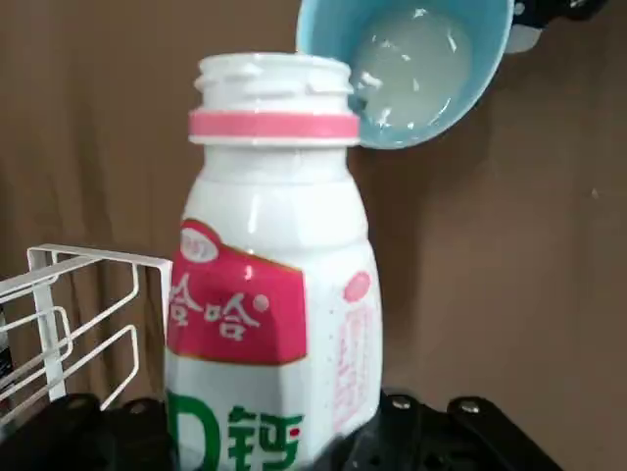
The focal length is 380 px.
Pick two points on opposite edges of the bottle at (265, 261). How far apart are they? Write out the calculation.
Real span ≈ 4.7 cm
Endpoints: (174, 261), (374, 261)
Span in the image = 374 − 174 = 200 px
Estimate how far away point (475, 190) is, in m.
0.21
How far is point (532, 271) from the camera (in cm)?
21.1
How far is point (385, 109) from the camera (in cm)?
19.6
